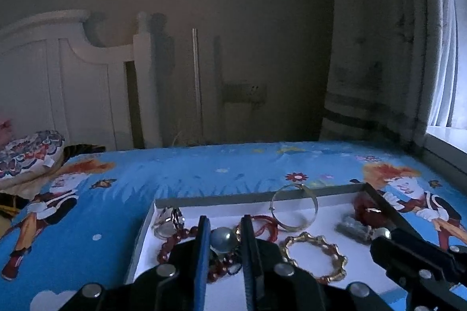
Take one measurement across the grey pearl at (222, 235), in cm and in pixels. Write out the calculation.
True size: about 1.5 cm
Opposite edges: (221, 226), (225, 253)
Size in pixels = sqrt((225 - 221)^2 + (253 - 226)^2) = 27 px
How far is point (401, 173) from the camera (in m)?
0.397
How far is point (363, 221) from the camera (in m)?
0.257
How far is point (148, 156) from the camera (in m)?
0.484
